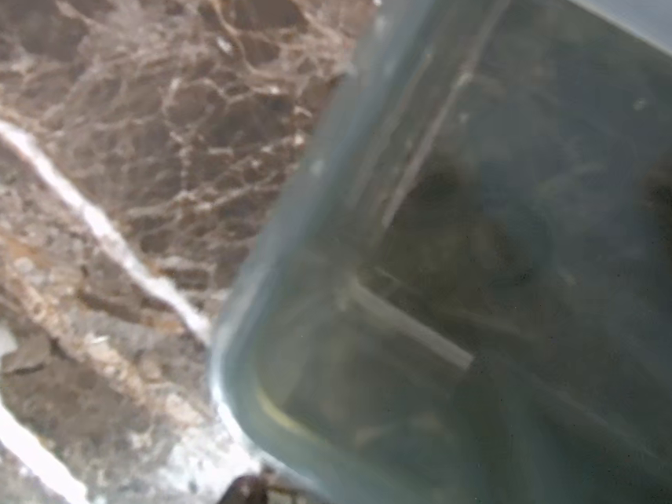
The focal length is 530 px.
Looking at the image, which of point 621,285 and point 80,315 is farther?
point 80,315

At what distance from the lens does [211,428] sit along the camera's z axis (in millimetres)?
109

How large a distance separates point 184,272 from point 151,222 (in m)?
0.01

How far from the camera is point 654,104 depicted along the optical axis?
0.08 m

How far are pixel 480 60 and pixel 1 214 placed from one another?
97 millimetres

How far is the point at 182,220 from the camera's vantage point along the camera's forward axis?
105mm

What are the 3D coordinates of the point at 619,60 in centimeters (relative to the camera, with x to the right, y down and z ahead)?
(4.9, -3.1, 8.4)

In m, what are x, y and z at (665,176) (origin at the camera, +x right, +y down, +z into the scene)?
(0.057, -0.012, 0.086)

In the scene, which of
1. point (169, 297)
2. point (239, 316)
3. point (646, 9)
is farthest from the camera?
point (169, 297)

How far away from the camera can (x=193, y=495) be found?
4.38 inches

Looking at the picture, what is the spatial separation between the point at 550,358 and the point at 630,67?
4.9 cm

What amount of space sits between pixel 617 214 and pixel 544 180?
0.01 m

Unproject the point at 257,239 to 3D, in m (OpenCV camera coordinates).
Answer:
(-0.014, -0.003, 0.102)

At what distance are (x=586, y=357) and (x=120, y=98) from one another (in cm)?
9.7

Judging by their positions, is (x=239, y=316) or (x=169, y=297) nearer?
(x=239, y=316)

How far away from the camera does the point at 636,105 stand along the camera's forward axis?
8.5 centimetres

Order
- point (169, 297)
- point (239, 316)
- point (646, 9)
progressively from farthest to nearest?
1. point (169, 297)
2. point (646, 9)
3. point (239, 316)

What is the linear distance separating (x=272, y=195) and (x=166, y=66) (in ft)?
0.10

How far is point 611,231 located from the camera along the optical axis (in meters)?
0.09

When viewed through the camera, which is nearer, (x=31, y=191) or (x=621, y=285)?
(x=621, y=285)

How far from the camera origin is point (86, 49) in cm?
10.4

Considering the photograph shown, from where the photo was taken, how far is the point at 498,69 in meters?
0.09

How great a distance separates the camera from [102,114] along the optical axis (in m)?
0.10
